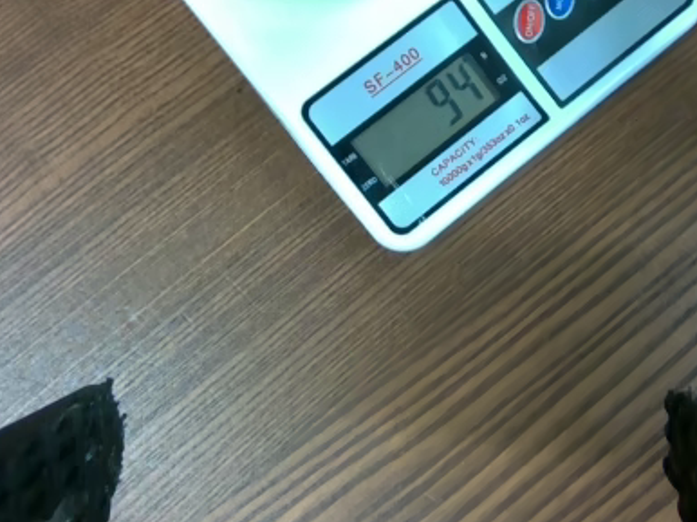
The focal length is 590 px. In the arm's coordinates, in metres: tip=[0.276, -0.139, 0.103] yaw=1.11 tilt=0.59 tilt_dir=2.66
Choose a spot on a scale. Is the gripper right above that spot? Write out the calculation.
Scale: at (428, 29)
Where the gripper would land: (401, 351)
Offset right in the image ≈ 0.008 m
Offset up in the image ≈ 0.109 m
Image right, in the arm's axes = (cos(yaw), sin(yaw)) = (cos(1.11), sin(1.11)) = (0.445, 0.896)
Image up, in the arm's axes = (-sin(yaw), cos(yaw)) = (-0.896, 0.445)
Move = offset right × image right + offset up × image up = 0.008 × (0.445, 0.896) + 0.109 × (-0.896, 0.445) = (-0.094, 0.056) m
Goal = tip + move = (0.276, -0.139) + (-0.094, 0.056) = (0.182, -0.083) m
Distance to move = √((-0.094)² + 0.056²) = 0.109 m
Lined up (within 0.02 m)? 0.109 ≥ 0.02, so no
